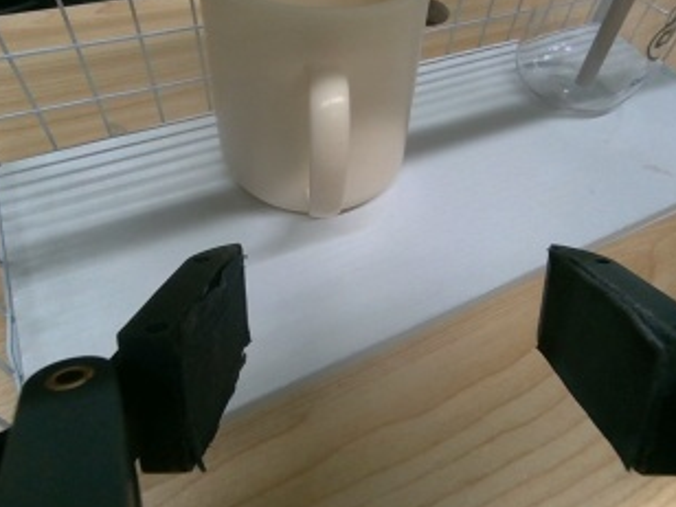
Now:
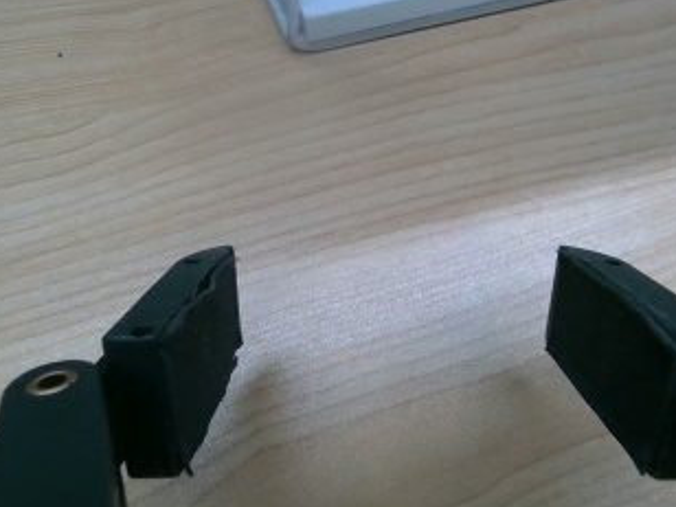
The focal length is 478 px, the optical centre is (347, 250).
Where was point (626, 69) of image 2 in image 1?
[413, 473]
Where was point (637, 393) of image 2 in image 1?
on the gripper
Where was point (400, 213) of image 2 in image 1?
out of view
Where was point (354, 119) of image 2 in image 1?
out of view
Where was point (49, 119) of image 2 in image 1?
out of view
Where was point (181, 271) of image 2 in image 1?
on the gripper
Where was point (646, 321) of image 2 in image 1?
on the gripper
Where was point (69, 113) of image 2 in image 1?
out of view
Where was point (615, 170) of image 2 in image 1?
out of view
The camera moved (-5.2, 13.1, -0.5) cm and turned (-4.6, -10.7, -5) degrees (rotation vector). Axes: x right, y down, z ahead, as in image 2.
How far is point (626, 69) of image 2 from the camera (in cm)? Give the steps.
In image 1: (413, 473)
Lens distortion: small
Without the rotation = (413, 473) rotated by (4.6, 10.7, 5) degrees = (485, 444)
Disparity in y = 444 - 69 = 375 px
Pixels from centre = 444 - 250 = 194 px
Depth = (focal length · move down - pixels from centre · move ahead) / disparity = (478 · 13.1 - 194 · (-0.5)) / 375 = (6261.8 - (-97)) / 375 = 6358.8 / 375 = 17.0 cm
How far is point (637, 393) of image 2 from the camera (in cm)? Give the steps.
In image 1: it moves with the camera, so can't triangulate
Depth ≈ 7.2 cm
